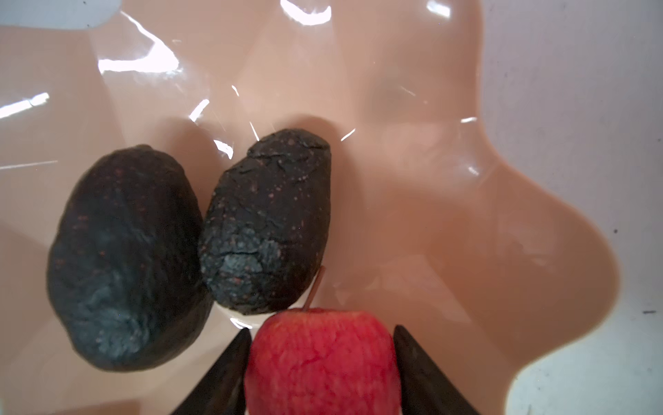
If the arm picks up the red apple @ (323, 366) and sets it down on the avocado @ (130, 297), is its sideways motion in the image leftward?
Yes
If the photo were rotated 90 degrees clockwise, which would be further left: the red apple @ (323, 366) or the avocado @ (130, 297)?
The red apple
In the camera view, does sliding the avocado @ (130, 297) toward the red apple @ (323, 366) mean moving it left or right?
Right
